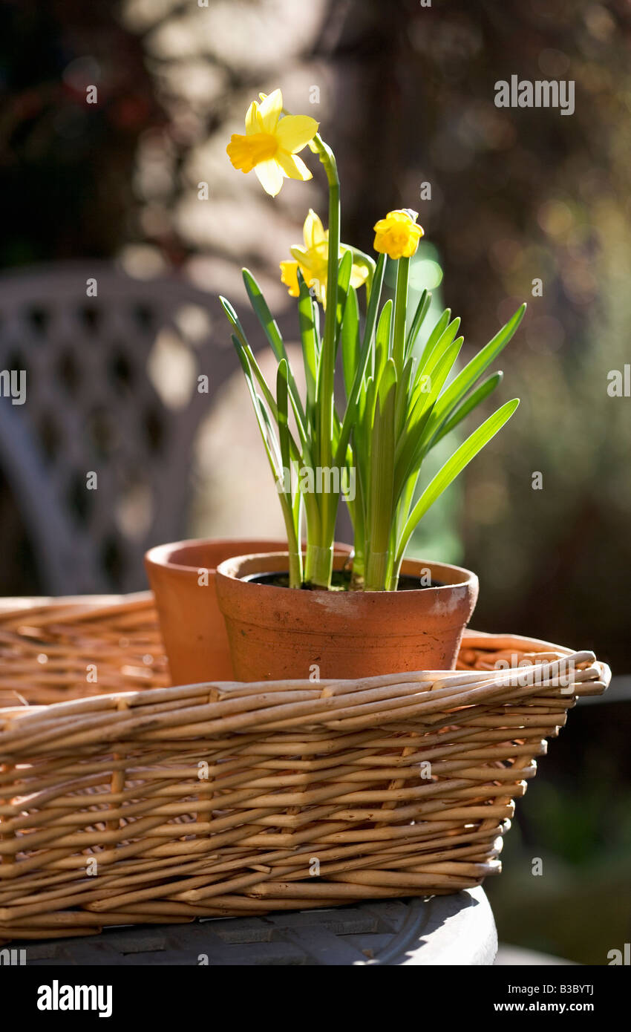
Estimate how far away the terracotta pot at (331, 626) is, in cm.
170.3
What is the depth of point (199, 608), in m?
1.808
